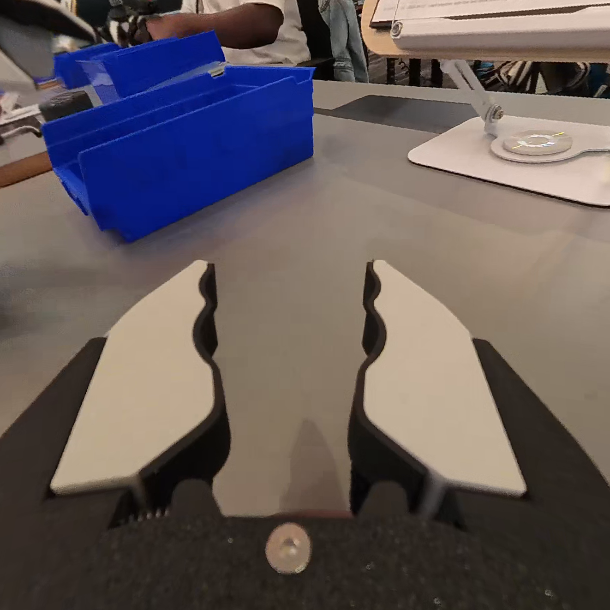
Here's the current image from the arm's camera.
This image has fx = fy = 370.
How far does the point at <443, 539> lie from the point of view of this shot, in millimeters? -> 52 mm, roughly.
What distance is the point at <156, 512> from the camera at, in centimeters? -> About 6.7 cm from the camera.
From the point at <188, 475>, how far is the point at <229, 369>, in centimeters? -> 17.4 cm
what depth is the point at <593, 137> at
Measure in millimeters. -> I'd say 389 mm.
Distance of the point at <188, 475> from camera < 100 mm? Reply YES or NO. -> YES
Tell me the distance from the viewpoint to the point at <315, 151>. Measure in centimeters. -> Close to 50.8 cm.
